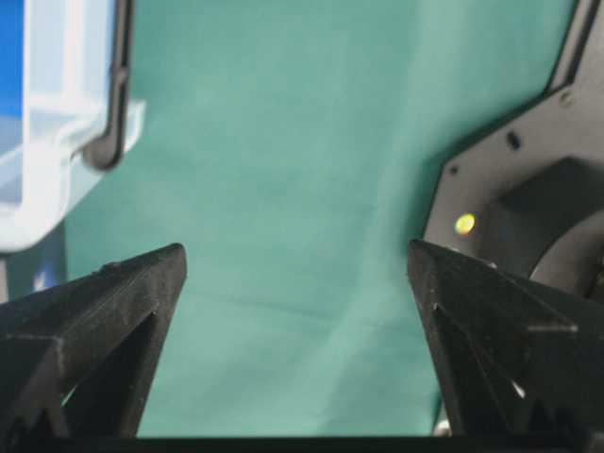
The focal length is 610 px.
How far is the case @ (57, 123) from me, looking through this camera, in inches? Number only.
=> 9.7
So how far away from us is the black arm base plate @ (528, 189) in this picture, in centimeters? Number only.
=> 38.3
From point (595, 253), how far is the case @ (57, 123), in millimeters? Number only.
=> 268
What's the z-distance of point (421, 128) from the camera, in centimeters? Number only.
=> 39.9
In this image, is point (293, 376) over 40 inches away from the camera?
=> no
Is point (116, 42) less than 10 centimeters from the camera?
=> no
